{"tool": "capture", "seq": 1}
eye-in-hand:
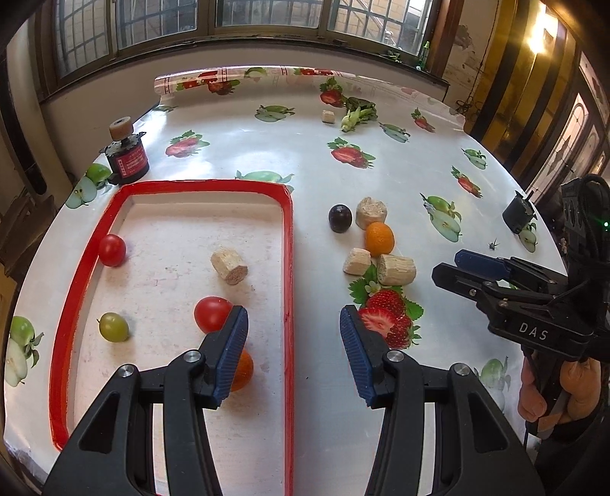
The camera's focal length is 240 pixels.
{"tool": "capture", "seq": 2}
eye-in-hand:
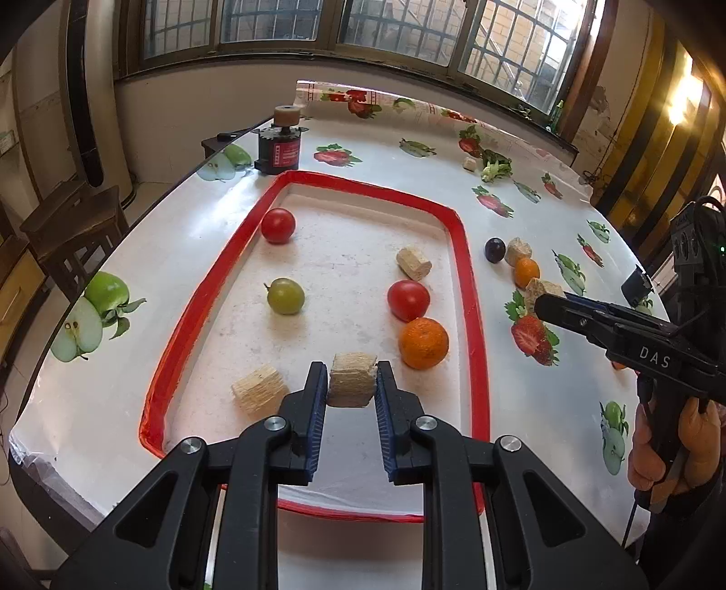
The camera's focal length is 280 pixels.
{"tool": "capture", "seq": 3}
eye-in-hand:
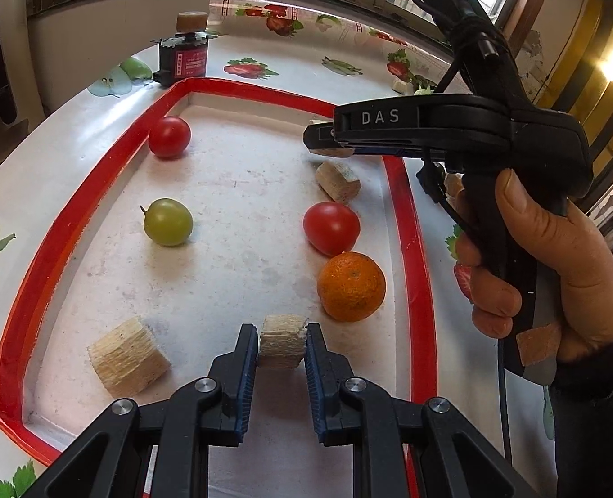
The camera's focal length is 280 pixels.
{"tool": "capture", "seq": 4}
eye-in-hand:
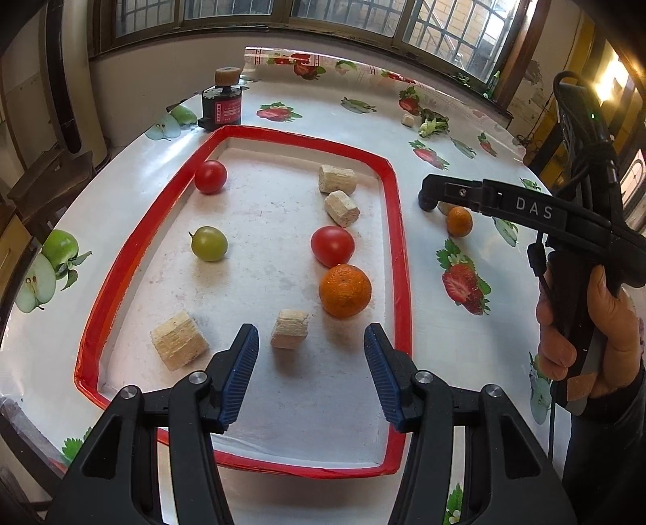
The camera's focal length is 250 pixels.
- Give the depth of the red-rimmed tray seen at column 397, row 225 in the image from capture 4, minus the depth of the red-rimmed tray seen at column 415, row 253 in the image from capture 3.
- 4.5cm.
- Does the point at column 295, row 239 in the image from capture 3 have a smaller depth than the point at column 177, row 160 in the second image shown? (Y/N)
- Y.
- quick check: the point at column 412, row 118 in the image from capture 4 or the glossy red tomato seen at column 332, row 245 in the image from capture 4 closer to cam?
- The glossy red tomato seen at column 332, row 245 in the image from capture 4.
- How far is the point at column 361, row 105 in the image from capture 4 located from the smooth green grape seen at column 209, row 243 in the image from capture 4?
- ~47.5cm.
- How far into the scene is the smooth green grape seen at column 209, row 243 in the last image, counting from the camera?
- ~17.1cm.
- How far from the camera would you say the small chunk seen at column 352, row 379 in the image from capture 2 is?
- ~11.4cm.
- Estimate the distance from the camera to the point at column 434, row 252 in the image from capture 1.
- ~25.3cm.
